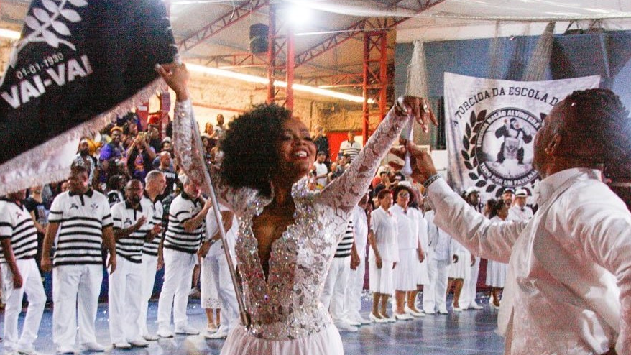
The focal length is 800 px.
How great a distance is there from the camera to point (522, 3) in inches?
817

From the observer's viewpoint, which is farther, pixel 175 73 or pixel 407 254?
pixel 407 254

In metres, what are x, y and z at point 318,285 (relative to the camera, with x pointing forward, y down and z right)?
(3.57, 0.48, 0.01)

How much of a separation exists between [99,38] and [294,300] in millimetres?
1424

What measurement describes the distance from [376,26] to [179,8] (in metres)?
7.35

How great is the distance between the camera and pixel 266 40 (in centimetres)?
2360

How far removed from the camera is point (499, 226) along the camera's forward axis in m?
2.99

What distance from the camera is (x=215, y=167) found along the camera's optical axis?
3.83 m

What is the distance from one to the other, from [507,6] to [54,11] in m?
18.1

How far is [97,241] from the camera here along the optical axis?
9.03 m

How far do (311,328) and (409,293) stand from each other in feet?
32.5

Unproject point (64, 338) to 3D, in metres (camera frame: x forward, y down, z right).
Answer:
(8.83, 1.77, -2.75)

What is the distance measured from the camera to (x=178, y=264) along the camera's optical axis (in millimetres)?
10375

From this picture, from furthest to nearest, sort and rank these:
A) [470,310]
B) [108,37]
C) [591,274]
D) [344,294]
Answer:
[470,310], [344,294], [108,37], [591,274]

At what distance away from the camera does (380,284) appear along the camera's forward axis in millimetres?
11977

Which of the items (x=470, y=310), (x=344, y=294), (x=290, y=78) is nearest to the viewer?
(x=344, y=294)

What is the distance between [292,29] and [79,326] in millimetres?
15396

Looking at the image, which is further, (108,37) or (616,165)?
(108,37)

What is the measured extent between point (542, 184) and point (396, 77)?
70.4 feet

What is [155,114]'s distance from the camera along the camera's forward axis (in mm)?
21575

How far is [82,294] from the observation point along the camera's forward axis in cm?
910

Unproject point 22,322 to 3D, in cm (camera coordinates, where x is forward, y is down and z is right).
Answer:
(1091, 196, -396)

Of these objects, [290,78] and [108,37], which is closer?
[108,37]
